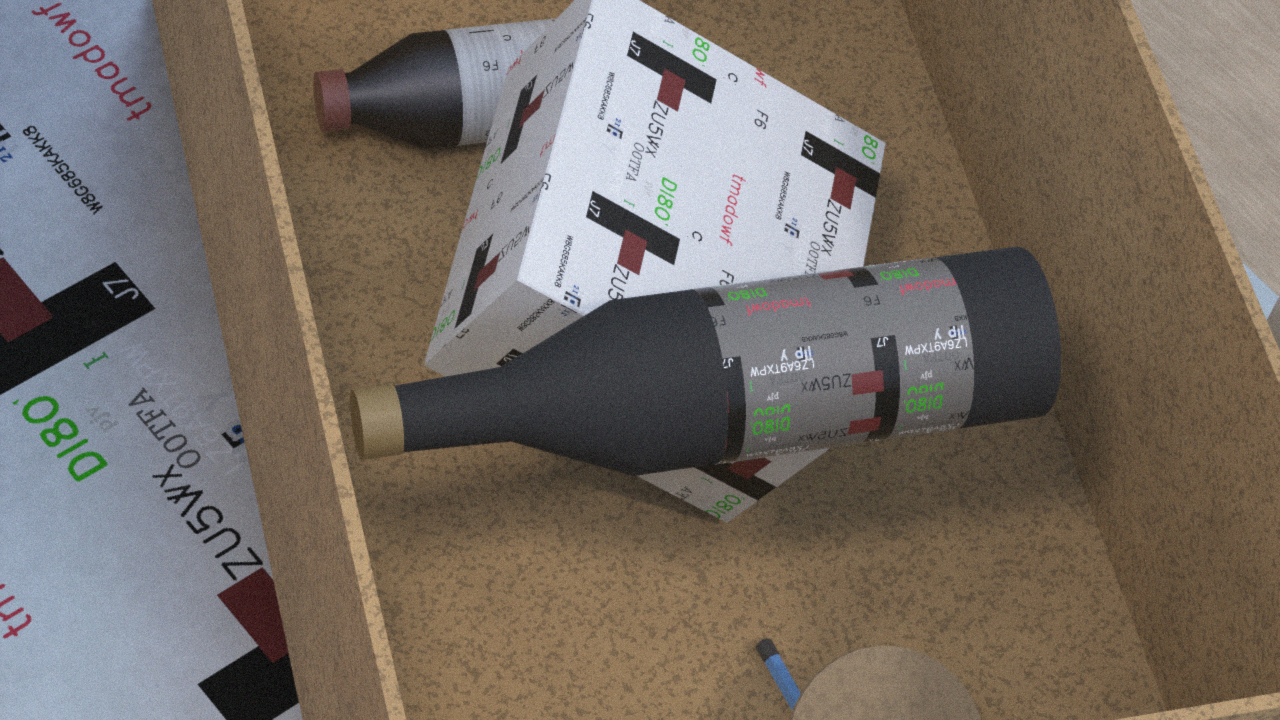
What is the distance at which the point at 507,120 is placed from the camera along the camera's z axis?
4.860 ft

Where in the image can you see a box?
(647, 199)

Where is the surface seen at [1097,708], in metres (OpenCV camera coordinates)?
(0.212, 0.161, 1.445)

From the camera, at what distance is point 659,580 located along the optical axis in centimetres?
145.1

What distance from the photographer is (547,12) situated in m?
1.638

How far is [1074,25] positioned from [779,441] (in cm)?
26.8

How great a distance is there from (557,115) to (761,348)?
6.77 inches

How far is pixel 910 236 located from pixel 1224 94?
4.587 feet

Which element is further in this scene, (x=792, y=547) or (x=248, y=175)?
(x=792, y=547)

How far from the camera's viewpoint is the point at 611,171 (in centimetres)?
140.9

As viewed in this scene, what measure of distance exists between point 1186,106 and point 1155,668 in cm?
151.3

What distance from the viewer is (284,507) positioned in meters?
1.358

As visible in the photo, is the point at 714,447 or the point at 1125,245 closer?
the point at 714,447

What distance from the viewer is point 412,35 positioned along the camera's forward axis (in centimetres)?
154.9

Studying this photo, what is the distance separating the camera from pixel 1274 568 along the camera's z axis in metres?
1.319

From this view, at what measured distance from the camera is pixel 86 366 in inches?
58.20

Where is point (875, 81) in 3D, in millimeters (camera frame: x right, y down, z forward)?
(124, -147, 1642)

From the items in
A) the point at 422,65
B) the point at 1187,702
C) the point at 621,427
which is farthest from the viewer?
the point at 422,65
